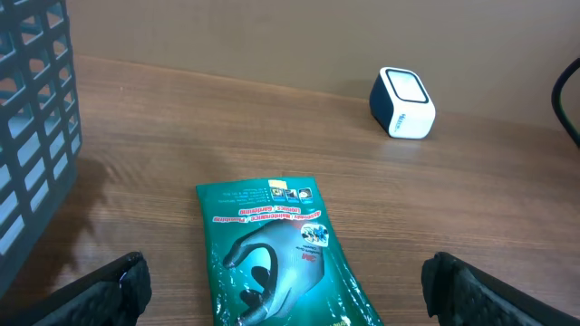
Q1. Which way must the camera pan, right or left, for the white barcode scanner to arrive at the middle of the frame?
A1. right

Q2. Consider two statements: the white barcode scanner is to the right of the green glove package, and the white barcode scanner is to the left of the green glove package. Which statement fails, the first claim or the second claim?
A2. the second claim

